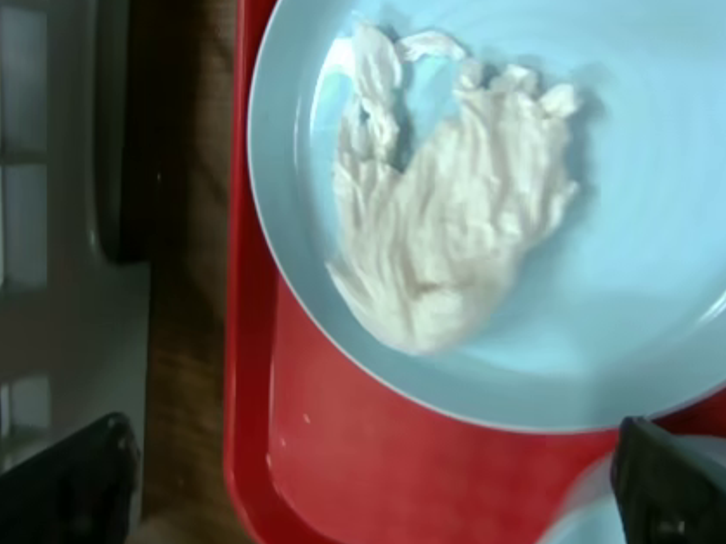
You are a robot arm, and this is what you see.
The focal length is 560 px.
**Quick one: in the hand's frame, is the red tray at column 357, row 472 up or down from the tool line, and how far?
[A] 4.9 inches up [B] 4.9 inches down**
B

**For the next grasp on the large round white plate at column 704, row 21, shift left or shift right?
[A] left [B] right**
B

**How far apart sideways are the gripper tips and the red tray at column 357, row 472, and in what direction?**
0.3 inches left

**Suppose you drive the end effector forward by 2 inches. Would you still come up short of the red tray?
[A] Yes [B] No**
A

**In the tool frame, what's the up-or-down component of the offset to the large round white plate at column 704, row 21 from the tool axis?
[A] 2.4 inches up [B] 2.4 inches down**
A

